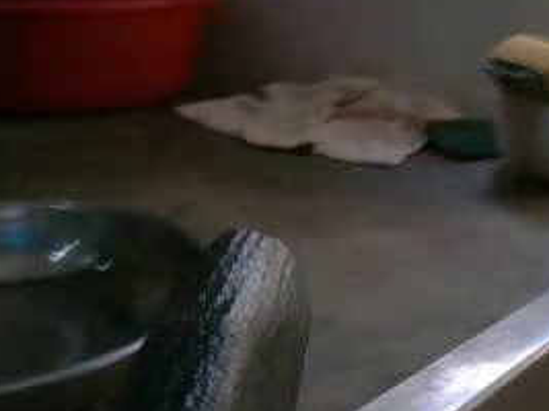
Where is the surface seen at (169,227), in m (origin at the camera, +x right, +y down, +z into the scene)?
(-0.041, 0.009, 0.351)

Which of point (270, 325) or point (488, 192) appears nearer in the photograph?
point (270, 325)

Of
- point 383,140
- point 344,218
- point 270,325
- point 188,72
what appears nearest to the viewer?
point 270,325

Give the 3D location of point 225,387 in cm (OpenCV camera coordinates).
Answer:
(-0.4, 1.5, 7.0)

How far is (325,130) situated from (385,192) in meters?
0.14

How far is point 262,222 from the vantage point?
17.91 inches

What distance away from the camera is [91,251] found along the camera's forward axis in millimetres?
365

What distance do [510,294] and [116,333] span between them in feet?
0.55

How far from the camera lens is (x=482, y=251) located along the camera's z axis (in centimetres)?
40.9

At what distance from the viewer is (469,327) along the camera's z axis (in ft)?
1.08

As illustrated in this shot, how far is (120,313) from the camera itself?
0.34 meters

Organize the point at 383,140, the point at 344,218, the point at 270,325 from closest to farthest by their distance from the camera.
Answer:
the point at 270,325, the point at 344,218, the point at 383,140

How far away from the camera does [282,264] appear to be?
0.10m

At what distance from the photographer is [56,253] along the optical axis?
1.202 feet

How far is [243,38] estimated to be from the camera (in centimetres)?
87.1

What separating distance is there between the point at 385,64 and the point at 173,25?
0.19 metres

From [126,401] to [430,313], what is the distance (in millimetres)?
287

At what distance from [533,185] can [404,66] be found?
0.832 ft

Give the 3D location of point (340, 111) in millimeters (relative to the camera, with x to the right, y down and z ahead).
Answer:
(56, -79, 705)

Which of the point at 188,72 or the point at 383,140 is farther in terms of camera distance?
the point at 188,72

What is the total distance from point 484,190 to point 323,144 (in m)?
0.14

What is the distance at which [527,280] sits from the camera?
1.228ft
